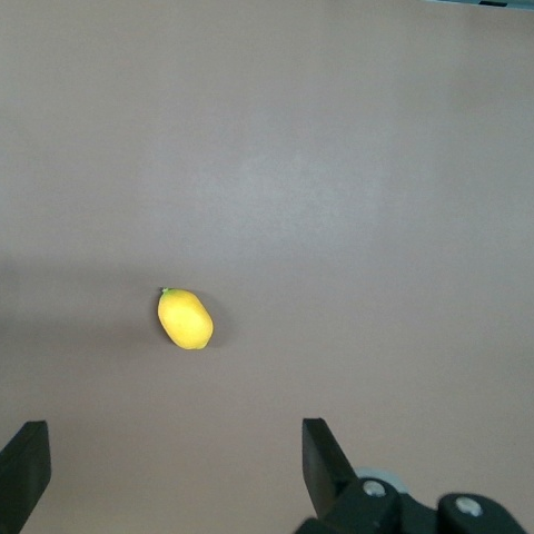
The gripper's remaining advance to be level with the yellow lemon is 377mm.
